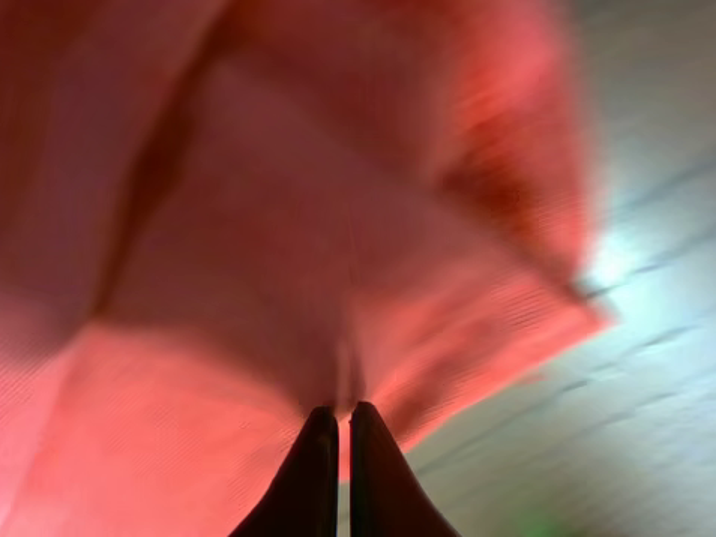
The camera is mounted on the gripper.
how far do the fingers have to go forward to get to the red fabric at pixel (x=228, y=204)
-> 1.3 centimetres
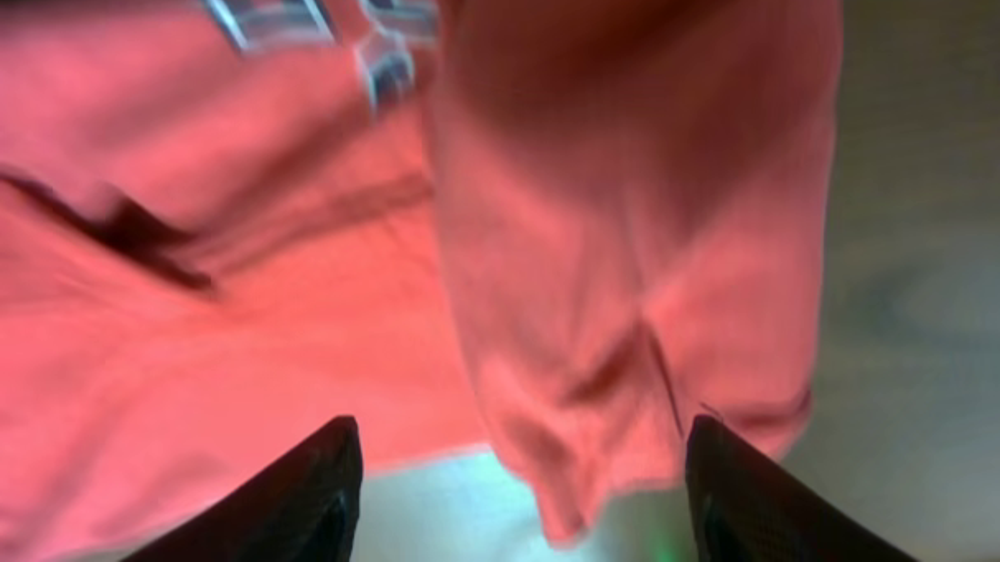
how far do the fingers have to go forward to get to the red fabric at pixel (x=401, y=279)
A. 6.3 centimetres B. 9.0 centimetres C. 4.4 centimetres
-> B.
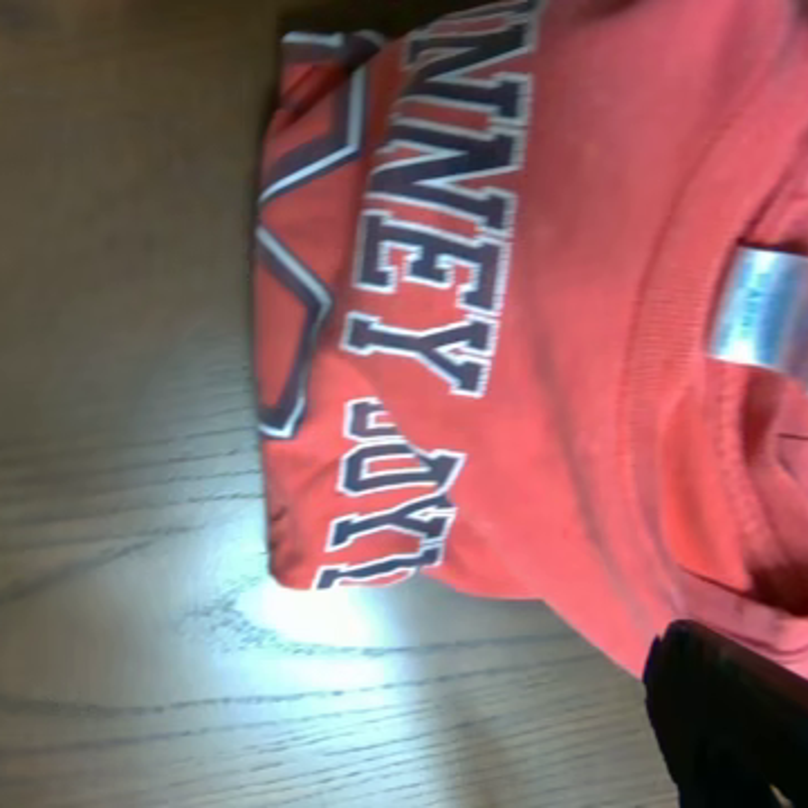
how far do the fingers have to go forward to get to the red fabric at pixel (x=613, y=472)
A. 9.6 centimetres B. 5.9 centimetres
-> A.
